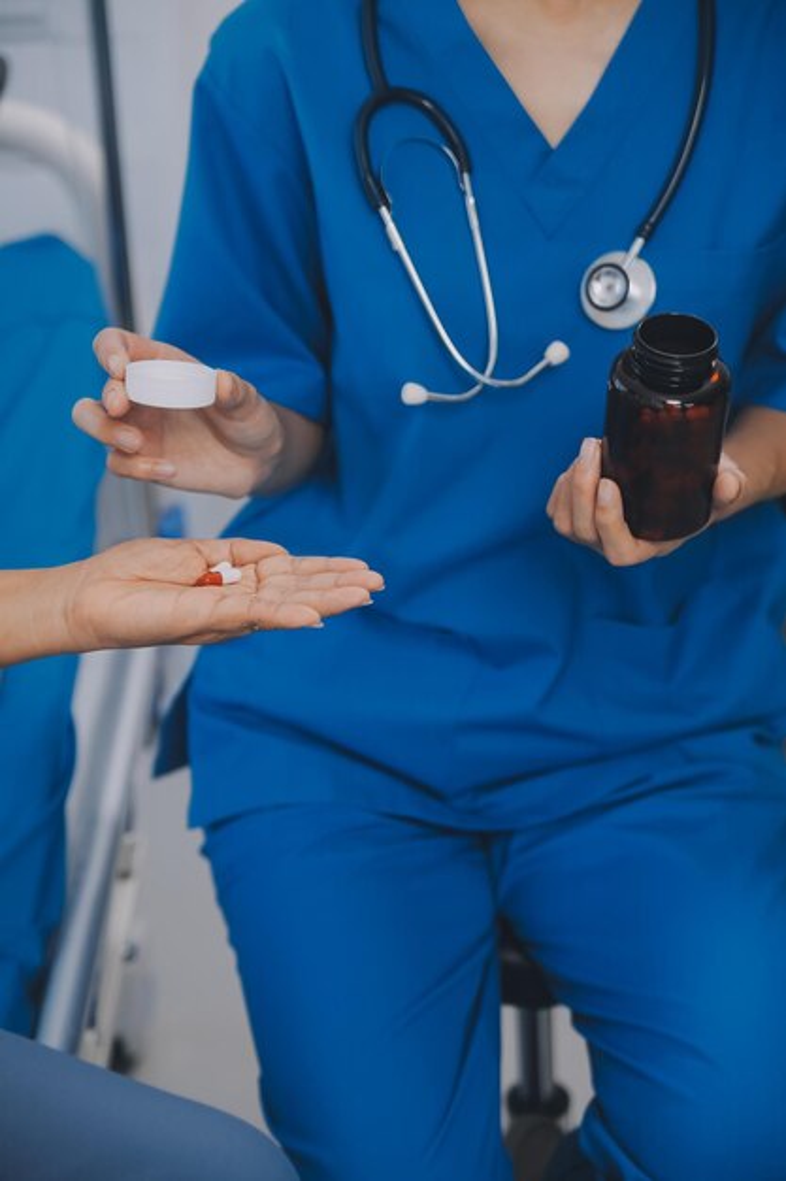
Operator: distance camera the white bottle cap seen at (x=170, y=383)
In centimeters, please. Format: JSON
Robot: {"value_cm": 124}
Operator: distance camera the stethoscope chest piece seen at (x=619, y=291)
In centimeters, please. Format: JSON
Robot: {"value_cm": 134}
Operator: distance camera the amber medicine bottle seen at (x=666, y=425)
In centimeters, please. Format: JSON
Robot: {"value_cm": 120}
